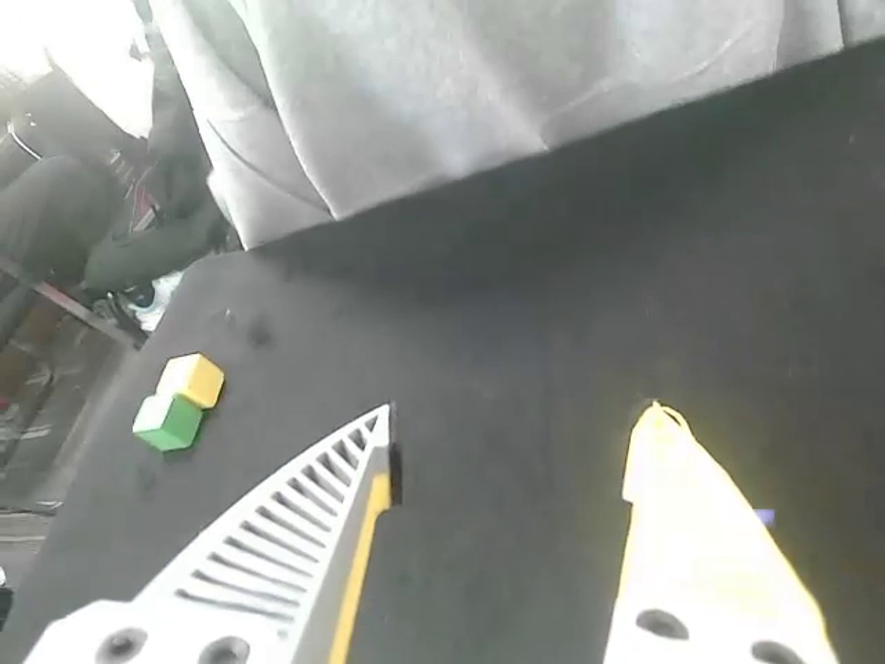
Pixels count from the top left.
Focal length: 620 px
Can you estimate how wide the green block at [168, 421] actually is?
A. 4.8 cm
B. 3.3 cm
A
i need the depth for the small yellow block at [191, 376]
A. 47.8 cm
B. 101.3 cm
A
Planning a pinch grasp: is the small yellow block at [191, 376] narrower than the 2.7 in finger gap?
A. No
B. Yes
B
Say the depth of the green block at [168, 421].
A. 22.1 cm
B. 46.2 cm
B
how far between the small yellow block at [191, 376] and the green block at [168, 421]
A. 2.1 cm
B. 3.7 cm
B
